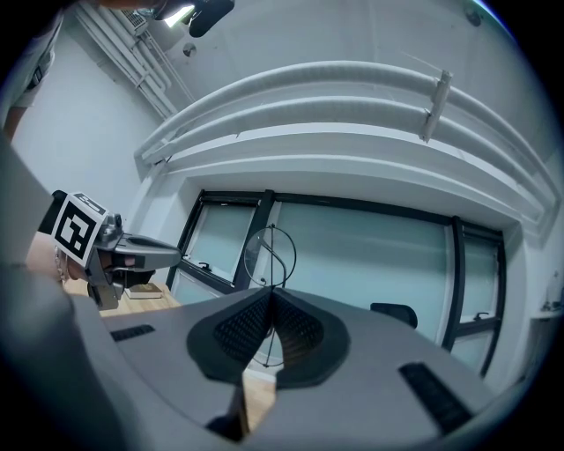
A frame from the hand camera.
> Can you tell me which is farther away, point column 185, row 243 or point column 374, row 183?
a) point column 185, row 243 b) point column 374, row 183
a
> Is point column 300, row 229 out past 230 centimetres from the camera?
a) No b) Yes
a
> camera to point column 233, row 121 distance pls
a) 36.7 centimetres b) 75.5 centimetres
b
